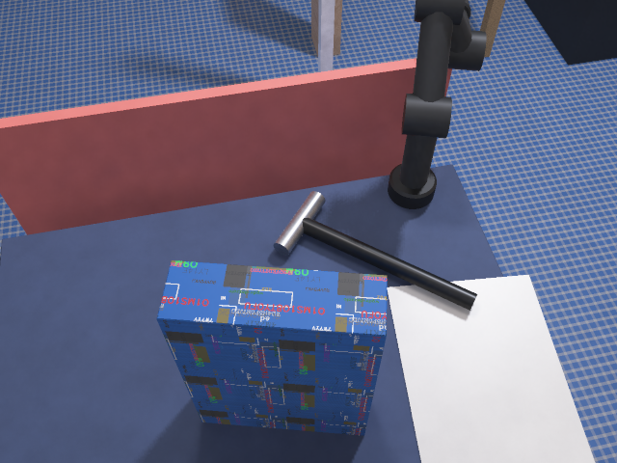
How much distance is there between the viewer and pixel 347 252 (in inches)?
35.70

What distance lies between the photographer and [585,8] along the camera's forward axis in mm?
2345

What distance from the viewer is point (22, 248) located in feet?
3.06

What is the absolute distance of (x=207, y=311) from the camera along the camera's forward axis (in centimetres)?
55.6

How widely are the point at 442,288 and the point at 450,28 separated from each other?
1.140ft

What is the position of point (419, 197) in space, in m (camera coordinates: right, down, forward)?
(0.168, -0.052, 0.944)

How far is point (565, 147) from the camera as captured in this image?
2273 mm

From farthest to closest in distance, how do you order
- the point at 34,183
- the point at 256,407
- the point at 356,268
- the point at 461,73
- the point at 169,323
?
the point at 461,73
the point at 34,183
the point at 356,268
the point at 256,407
the point at 169,323

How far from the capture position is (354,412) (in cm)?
70.4

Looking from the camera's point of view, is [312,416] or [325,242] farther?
[325,242]

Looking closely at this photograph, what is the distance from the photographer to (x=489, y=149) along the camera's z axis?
7.446 feet

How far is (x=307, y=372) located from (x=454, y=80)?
208.1 cm

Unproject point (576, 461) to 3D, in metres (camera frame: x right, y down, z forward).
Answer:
(0.320, 0.275, 0.750)

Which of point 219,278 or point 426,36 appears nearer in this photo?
point 219,278

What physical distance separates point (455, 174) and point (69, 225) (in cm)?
66.6

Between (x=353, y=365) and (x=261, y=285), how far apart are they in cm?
11.9

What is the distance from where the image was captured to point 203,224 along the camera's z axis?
95.6 centimetres
